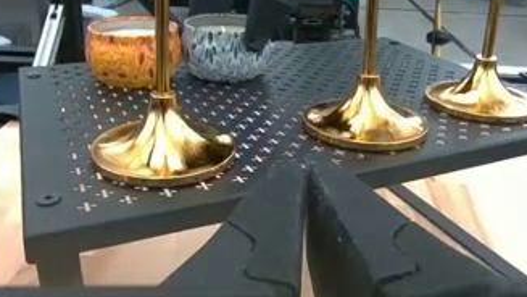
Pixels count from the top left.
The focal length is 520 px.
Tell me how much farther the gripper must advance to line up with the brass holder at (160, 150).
10.7 centimetres in the pointing direction.

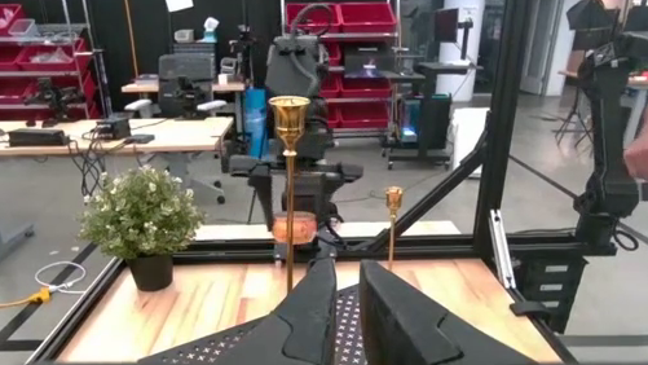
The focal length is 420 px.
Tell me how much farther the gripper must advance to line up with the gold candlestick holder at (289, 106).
40.8 centimetres in the pointing direction.

